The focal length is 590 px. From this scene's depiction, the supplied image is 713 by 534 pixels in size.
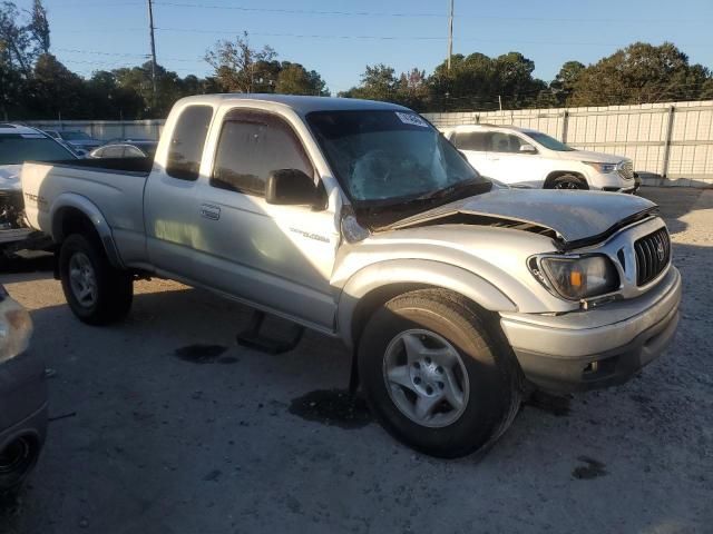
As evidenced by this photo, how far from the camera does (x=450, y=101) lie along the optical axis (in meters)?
32.7

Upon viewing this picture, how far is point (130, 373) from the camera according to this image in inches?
173

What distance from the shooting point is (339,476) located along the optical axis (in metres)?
3.11

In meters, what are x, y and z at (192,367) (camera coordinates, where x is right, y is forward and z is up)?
(-1.24, 4.49, -0.76)

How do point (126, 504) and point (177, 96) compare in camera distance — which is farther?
point (177, 96)

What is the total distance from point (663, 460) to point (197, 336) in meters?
3.64

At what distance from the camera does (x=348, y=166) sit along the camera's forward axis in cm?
371

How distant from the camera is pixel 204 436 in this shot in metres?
3.50

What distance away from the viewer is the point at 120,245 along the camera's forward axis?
4945 millimetres

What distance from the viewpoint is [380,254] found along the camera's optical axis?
3.29m

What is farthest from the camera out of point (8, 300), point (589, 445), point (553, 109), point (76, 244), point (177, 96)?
point (177, 96)

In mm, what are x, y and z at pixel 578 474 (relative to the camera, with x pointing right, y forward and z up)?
(1158, 3096, -1082)

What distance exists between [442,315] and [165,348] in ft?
9.13

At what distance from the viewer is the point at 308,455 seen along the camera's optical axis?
3295mm

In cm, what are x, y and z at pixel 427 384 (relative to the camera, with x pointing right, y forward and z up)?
(38, 320, -63)

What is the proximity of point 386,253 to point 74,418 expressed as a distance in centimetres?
221

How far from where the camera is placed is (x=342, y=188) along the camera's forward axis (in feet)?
11.7

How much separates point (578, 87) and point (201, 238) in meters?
36.0

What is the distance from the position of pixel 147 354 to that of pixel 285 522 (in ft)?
8.04

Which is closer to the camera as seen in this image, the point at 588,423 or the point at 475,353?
the point at 475,353

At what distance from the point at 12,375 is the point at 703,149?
64.6 ft

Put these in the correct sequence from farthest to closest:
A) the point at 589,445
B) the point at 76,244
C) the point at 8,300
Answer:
the point at 76,244
the point at 589,445
the point at 8,300

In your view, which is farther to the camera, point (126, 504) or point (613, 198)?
point (613, 198)
